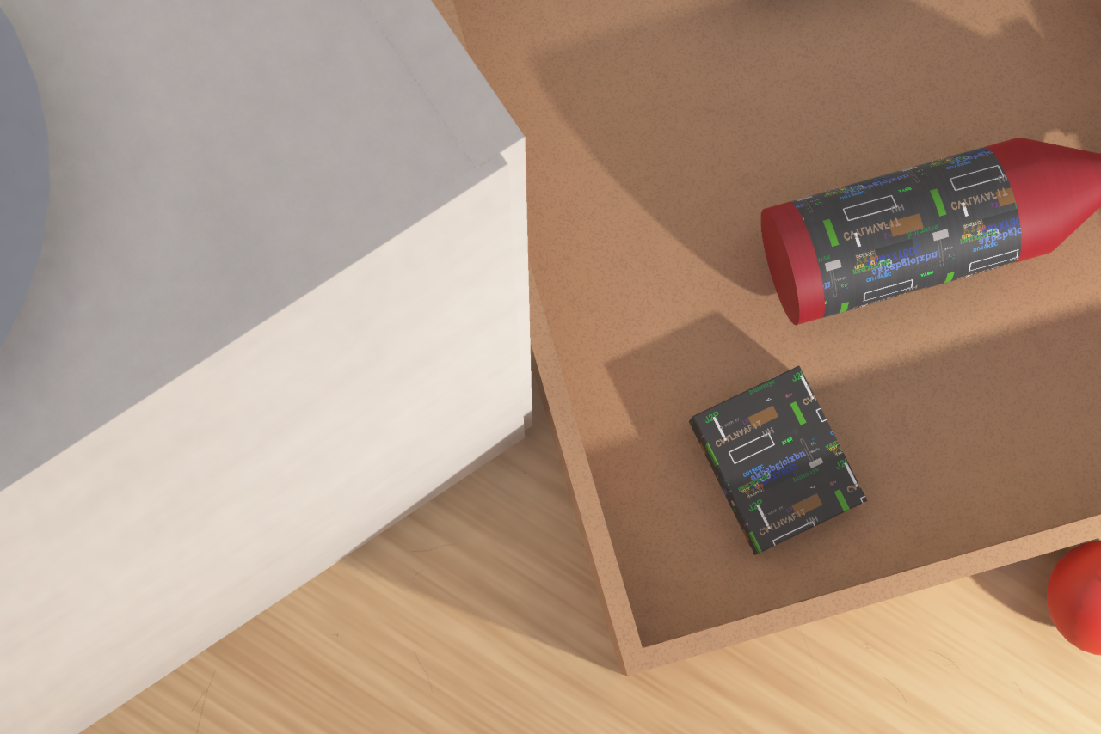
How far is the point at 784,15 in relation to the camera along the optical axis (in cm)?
112.0

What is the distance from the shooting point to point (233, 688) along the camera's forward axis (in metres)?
1.059

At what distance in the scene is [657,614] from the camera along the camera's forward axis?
1.064 meters

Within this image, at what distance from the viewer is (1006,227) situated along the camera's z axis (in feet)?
3.395

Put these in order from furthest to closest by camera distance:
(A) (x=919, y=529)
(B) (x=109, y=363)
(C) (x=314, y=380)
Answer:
(A) (x=919, y=529) > (C) (x=314, y=380) > (B) (x=109, y=363)

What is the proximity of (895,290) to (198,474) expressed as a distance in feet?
1.815

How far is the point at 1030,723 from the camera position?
3.475 ft

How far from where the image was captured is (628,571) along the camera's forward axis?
1068mm

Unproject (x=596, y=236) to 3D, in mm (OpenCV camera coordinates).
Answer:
(27, -77, 1098)

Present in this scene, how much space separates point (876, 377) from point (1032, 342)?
95 millimetres

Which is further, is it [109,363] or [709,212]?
[709,212]

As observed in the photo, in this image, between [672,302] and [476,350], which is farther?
[672,302]

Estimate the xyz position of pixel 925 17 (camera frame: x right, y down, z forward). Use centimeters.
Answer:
(22.7, -21.2, 112.1)

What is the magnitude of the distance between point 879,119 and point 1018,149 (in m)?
0.097

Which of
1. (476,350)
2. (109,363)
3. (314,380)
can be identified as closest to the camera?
(109,363)

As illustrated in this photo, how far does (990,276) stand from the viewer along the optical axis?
1.096 meters

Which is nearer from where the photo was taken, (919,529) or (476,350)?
(476,350)

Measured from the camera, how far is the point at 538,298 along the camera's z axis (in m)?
1.019

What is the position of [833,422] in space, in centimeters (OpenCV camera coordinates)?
(16.6, 3.2, 108.2)

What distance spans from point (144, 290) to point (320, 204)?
0.050m

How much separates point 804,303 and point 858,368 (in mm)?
74

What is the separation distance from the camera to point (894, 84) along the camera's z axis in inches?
43.85

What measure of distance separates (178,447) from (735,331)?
0.592 metres
